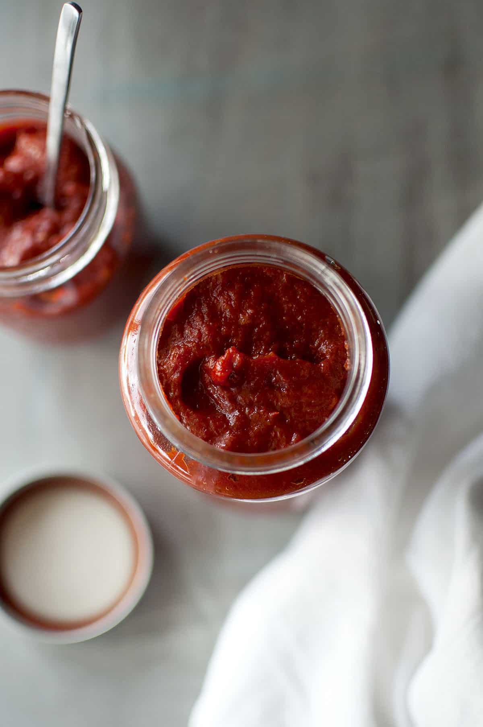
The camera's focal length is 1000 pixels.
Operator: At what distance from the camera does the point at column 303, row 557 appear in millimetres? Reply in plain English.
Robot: Depth: 378 mm.
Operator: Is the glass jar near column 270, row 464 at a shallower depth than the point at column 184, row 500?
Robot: yes
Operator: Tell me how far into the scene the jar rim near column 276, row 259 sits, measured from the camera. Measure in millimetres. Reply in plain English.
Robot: Roughly 301 mm.
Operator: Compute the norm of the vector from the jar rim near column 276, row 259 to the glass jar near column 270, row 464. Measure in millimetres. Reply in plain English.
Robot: Around 63 mm.
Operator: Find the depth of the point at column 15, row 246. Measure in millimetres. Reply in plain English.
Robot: Looks like 343 mm.
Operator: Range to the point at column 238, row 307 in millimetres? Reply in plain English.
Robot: Approximately 304 mm.
